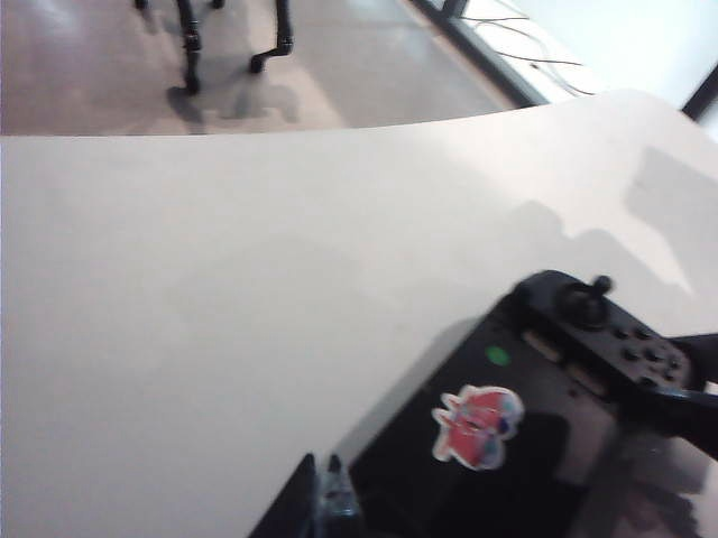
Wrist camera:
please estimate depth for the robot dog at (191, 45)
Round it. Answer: 1.28 m
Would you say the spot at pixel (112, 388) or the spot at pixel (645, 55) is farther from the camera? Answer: the spot at pixel (645, 55)
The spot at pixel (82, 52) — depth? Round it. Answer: 1.51 m
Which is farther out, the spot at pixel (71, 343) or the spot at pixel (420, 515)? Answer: the spot at pixel (71, 343)
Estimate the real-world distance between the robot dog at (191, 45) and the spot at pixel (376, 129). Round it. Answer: 1.09 m
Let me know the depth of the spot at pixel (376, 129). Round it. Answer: 0.40 m
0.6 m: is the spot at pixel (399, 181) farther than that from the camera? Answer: no
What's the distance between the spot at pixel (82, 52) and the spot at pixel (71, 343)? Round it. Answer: 1.61 m
